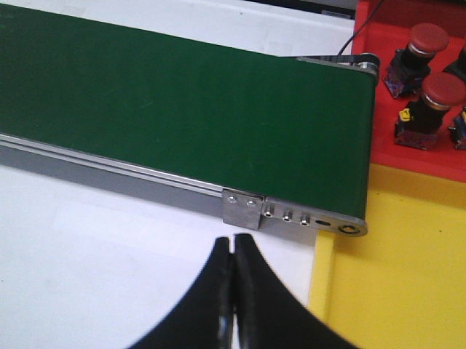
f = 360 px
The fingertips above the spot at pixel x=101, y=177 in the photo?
no
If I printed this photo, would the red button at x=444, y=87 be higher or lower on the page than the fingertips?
higher
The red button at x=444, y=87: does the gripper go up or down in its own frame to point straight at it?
up
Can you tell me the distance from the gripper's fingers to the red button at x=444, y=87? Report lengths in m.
0.297
